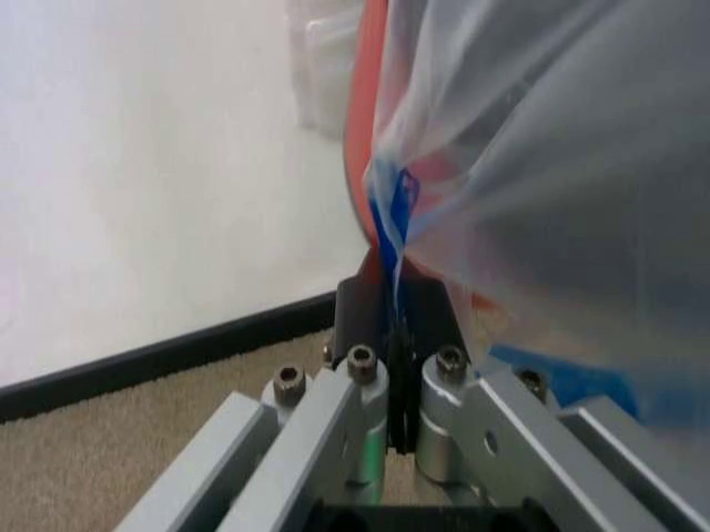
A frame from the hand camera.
camera range to point x=328, y=96: 14.9 inches
point x=34, y=327 rearward offset from point x=326, y=109: 2.7 inches
depth at point x=277, y=327: 20.4 inches
